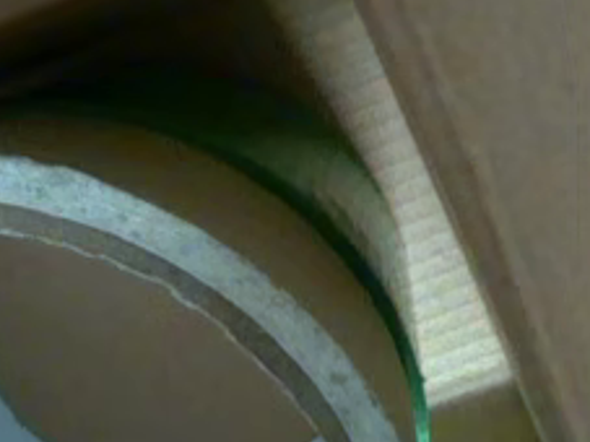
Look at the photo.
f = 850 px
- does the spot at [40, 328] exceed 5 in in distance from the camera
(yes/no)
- yes
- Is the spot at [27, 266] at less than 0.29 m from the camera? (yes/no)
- yes
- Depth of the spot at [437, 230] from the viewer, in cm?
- Depth: 15.3 cm.
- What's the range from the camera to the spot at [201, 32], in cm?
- Estimated at 14.6 cm.
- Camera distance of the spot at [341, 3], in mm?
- It's roughly 144 mm from the lens.
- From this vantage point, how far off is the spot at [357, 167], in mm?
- Looks like 146 mm.
